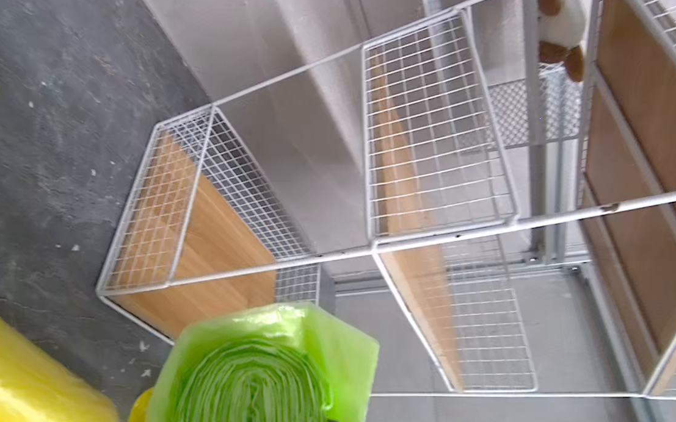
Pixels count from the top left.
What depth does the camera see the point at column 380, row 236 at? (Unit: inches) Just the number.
10.0
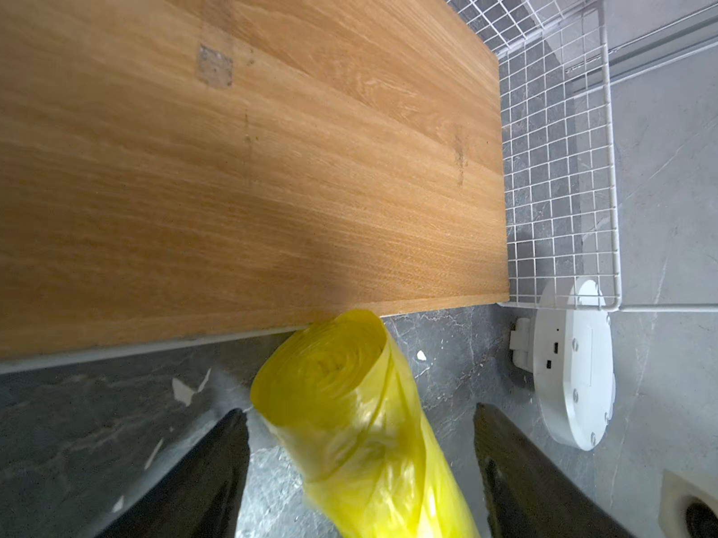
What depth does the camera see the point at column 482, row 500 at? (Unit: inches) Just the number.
8.7
